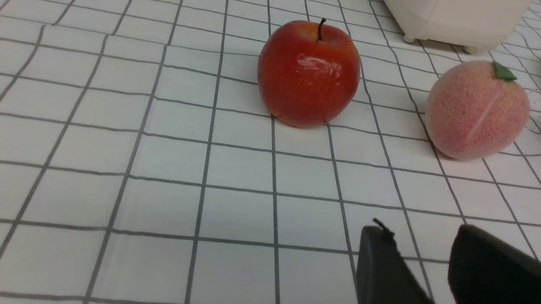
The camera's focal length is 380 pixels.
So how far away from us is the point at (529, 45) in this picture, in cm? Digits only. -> 56.4
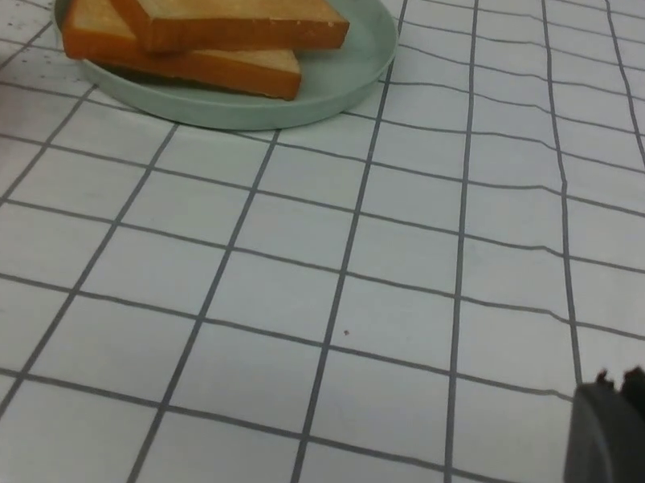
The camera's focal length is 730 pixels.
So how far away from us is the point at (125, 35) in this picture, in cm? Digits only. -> 34.5
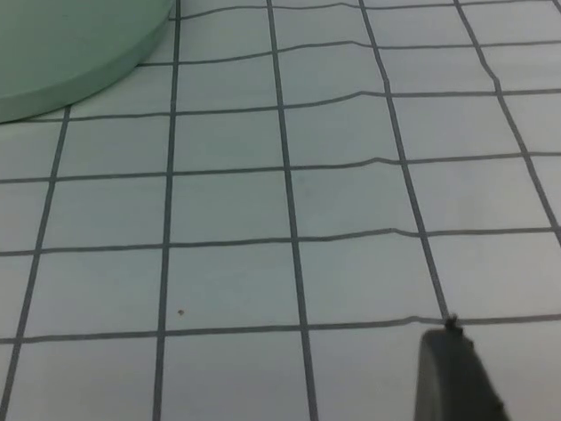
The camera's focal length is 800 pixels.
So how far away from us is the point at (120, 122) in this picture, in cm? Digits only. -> 34.9
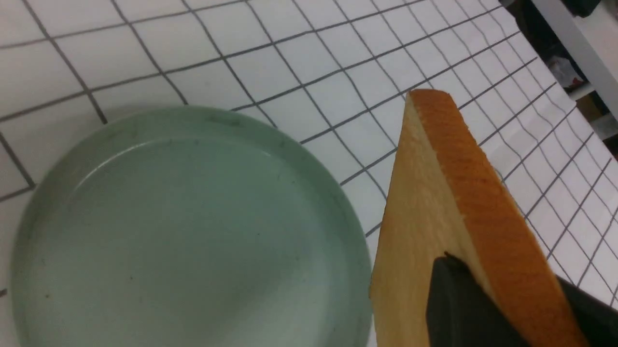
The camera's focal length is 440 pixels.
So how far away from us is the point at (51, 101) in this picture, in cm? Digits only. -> 25.5
